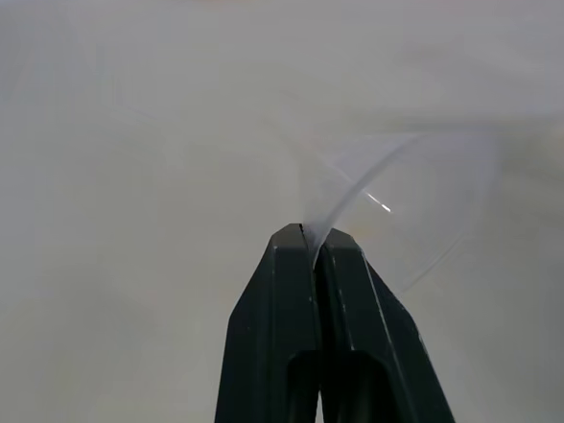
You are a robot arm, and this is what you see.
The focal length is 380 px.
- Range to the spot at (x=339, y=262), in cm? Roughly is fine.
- 7 cm
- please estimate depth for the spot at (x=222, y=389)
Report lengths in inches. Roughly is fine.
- 2 in
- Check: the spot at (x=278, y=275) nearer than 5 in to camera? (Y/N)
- Y
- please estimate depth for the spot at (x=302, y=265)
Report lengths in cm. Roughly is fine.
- 7 cm
